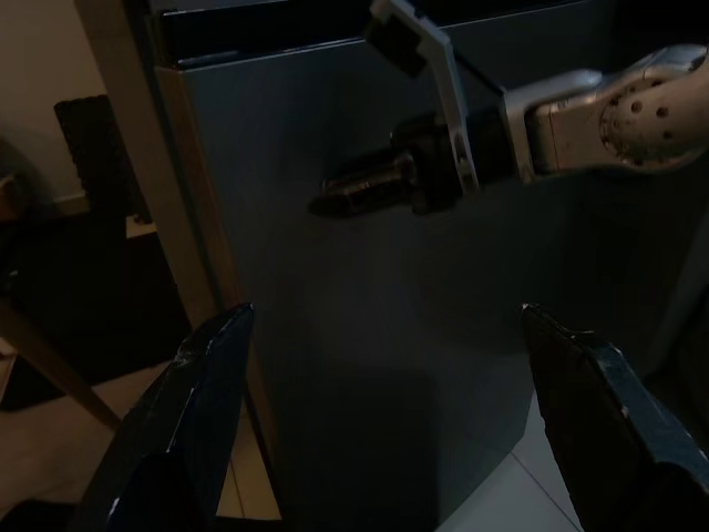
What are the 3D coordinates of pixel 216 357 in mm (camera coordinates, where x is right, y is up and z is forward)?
(-27, -18, 83)

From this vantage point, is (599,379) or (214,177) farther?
(214,177)

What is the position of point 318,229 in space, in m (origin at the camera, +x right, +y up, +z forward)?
(-0.033, 0.027, 0.350)

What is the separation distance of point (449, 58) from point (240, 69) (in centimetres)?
12.7

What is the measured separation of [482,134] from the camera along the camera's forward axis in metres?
0.291

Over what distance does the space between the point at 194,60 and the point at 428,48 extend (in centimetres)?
14.2

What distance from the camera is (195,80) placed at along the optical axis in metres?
0.266

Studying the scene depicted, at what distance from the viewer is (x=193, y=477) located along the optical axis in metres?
0.070

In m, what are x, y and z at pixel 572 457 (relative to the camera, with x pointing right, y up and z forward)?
(0.040, -0.037, 0.085)

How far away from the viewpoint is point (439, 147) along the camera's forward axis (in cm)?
29.7

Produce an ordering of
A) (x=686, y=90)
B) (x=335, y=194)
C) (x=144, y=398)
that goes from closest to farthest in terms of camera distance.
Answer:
(x=144, y=398), (x=686, y=90), (x=335, y=194)

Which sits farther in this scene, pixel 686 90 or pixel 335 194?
pixel 335 194

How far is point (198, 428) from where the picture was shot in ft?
0.242

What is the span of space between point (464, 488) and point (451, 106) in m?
0.811

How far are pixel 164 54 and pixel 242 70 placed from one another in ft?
0.162

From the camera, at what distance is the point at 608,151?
26.2cm

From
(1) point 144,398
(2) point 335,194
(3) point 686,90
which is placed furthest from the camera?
(2) point 335,194

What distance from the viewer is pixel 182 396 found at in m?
0.072

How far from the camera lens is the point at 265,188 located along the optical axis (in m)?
0.314

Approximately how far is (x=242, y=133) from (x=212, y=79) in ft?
0.121

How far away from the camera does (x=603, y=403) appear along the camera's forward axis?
0.074 meters
